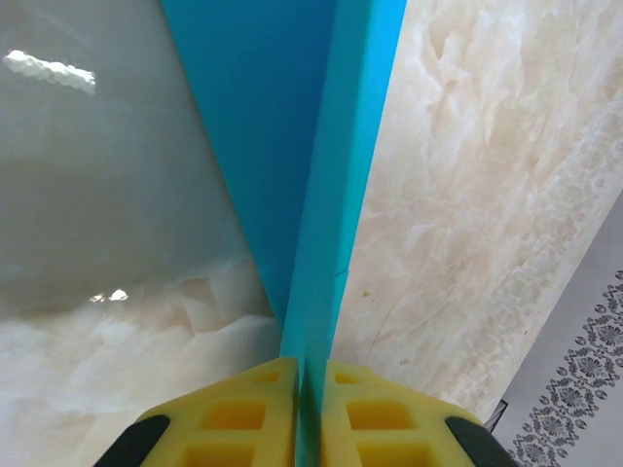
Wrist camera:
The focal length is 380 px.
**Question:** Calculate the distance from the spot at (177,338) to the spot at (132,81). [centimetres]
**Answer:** 7.3 cm.

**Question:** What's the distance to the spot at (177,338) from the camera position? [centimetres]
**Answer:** 11.5 cm.

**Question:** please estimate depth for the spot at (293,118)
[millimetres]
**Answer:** 105 mm.

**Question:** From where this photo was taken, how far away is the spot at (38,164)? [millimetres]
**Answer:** 73 mm.

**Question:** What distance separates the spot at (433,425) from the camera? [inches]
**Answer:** 2.4 in.

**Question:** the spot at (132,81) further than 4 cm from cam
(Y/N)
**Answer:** Y.

